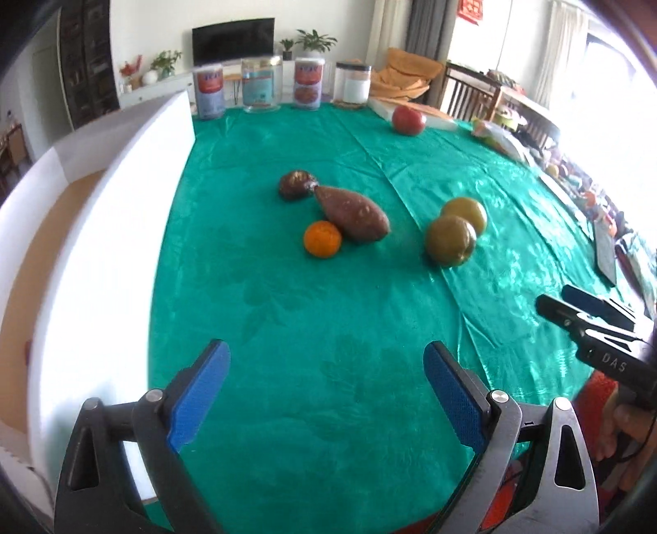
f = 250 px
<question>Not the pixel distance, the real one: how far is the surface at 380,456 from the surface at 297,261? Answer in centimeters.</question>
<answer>16.3 centimeters</answer>
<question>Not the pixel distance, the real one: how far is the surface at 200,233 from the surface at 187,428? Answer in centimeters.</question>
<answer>20.0 centimeters</answer>
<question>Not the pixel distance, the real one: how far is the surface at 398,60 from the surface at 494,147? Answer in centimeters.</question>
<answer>205.6 centimeters</answer>
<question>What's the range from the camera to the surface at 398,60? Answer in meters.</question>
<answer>1.674 meters</answer>
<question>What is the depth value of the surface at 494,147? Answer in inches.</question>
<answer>18.9 inches</answer>
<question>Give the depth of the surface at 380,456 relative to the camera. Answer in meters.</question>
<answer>0.126 meters</answer>
